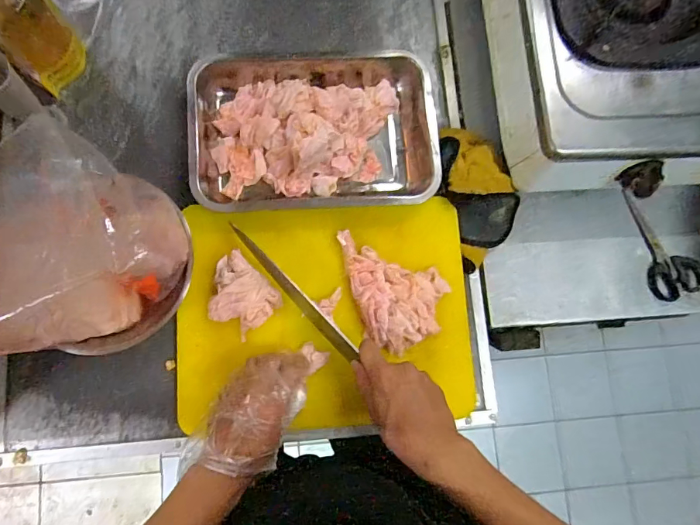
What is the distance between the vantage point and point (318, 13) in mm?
601

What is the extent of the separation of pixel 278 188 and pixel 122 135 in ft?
0.713

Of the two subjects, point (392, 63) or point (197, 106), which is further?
point (392, 63)

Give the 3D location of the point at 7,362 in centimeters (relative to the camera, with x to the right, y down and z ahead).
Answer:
(-40.9, 12.0, 47.6)

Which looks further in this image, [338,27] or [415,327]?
[338,27]

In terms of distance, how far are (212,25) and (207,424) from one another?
52.0cm

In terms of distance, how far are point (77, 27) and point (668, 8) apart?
29.07 inches

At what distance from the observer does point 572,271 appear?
631mm

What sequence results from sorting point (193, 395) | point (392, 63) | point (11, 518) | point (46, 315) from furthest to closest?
point (11, 518)
point (392, 63)
point (193, 395)
point (46, 315)

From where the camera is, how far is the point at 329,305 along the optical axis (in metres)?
0.526

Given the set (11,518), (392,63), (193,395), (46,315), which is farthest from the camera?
(11,518)

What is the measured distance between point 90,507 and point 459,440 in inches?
48.51

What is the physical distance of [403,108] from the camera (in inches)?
23.19

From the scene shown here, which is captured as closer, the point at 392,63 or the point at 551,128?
the point at 551,128

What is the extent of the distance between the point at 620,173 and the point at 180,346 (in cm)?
57.2

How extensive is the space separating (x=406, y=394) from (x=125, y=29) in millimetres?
596

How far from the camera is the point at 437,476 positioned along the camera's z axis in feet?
1.323

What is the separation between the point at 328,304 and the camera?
1.728 ft

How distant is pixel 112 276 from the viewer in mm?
462

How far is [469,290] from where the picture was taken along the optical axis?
22.90 inches

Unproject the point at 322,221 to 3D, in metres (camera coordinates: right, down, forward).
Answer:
(-0.037, -0.053, 0.557)

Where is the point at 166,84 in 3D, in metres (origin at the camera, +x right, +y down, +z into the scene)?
(-0.250, -0.243, 0.564)

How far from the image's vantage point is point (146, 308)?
0.493 meters
